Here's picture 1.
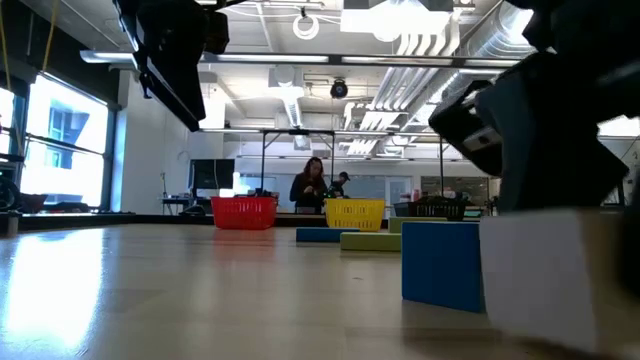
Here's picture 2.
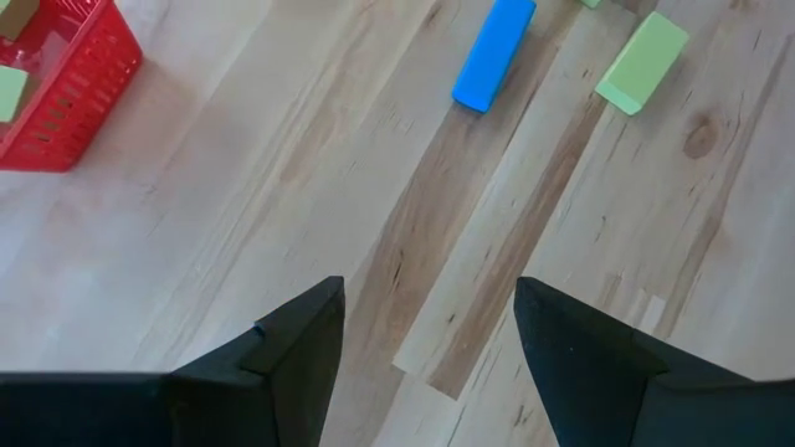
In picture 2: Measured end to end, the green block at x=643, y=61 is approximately 6.4 cm.
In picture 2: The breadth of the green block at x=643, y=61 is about 3.0 cm.
